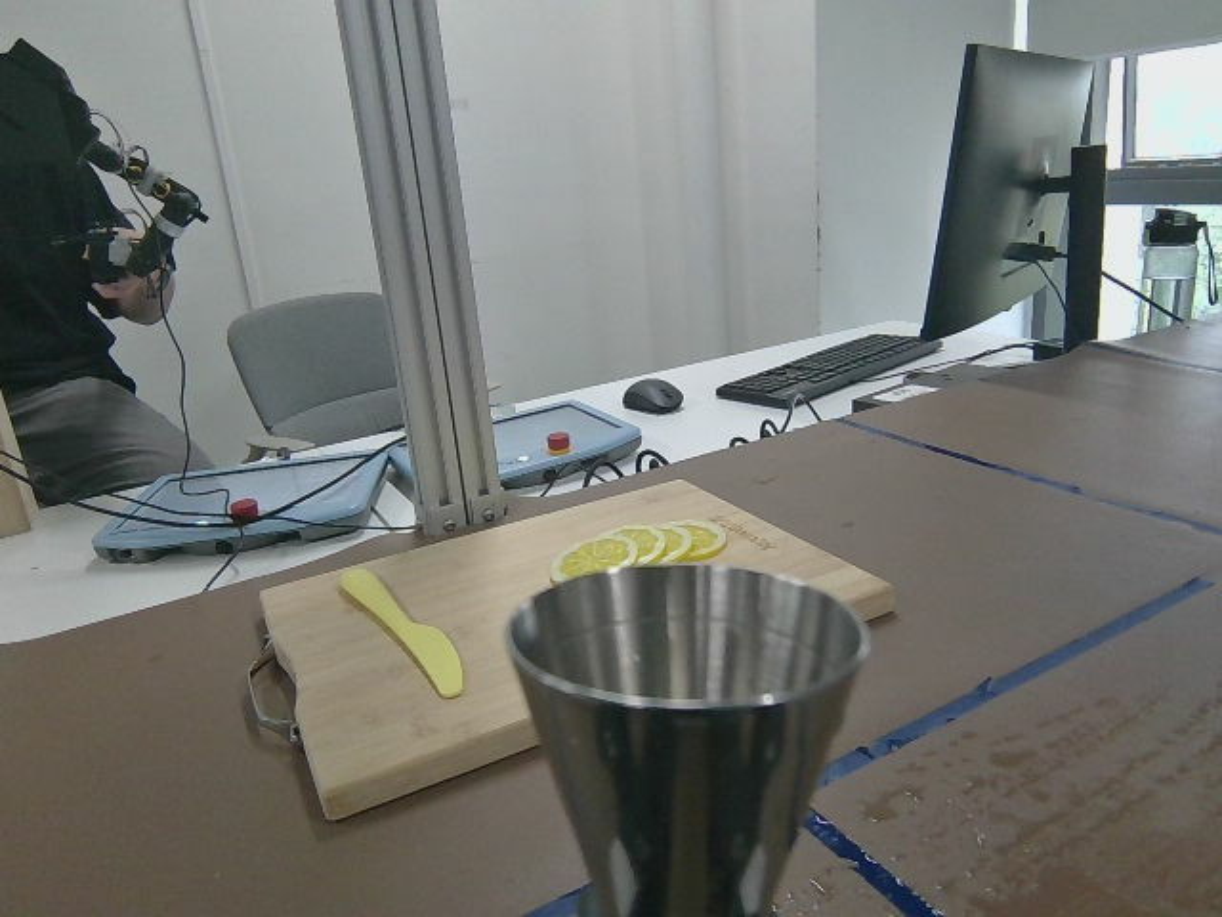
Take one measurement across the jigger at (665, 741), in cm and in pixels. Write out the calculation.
Actual size ~ 3.5 cm
Edges: (541, 741), (827, 741)
Size in pixels = 827 - 541 = 286 px
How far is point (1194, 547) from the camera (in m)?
0.57
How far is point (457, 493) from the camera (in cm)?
68.0
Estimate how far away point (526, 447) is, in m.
1.14
